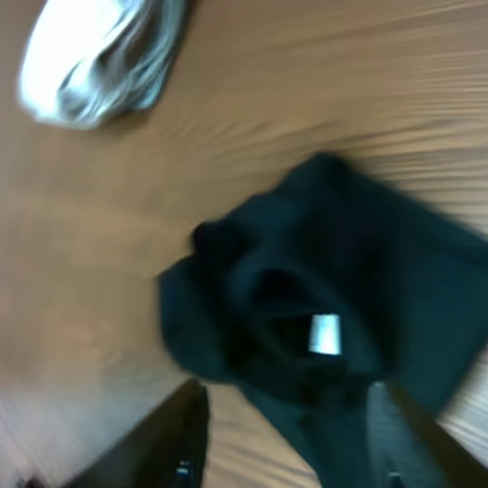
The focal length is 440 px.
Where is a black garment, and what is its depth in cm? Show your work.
Position in the image: (328, 246)
Opposite edges: (250, 400), (417, 203)
Span in the image = √((417 - 250)² + (400 - 203)²) = 258 px
Actual span ≈ 20.0 cm
Distance from the camera = focal length × actual span / span in the image = 440 × 20.0 / 258 = 34.1 cm
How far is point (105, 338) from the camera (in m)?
0.537
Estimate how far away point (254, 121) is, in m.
0.467
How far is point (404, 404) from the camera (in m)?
0.078
